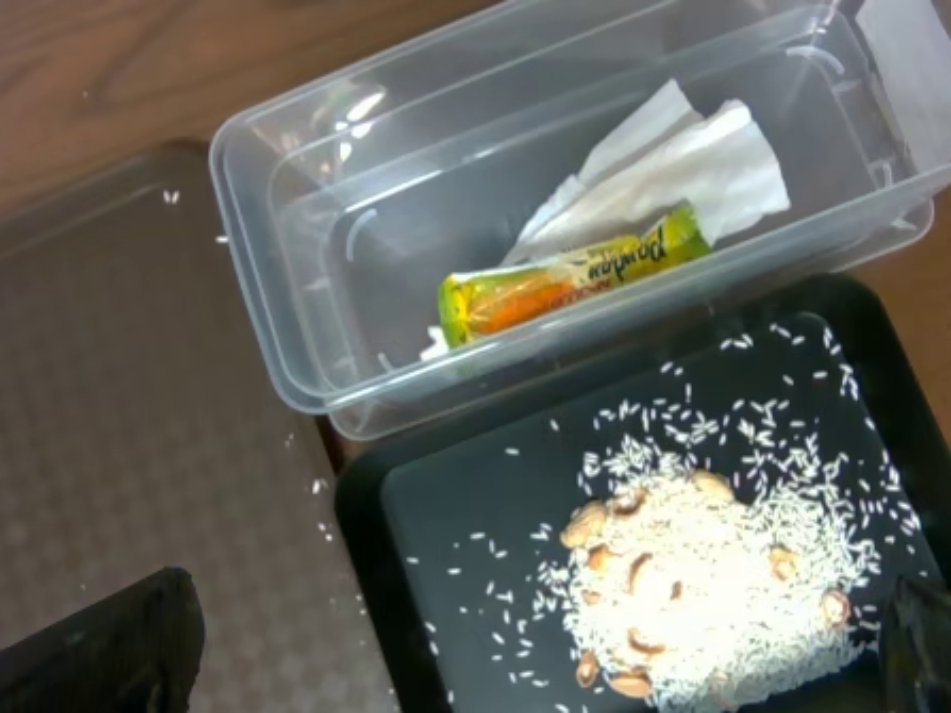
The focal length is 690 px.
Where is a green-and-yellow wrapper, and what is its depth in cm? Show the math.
Pixel: (492, 299)
Endpoints: (440, 314), (701, 234)
Span in pixels = sqrt((701 - 440)^2 + (314 - 234)^2) = 273 px
True span ≈ 13.2 cm
Depth = focal length * true span / span in pixels = 690 * 13.2 / 273 = 33.4 cm
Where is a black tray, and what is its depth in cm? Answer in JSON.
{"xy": [437, 488], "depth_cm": 35.6}
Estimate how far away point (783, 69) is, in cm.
36.5
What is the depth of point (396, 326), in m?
0.371
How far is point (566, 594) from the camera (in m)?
0.341
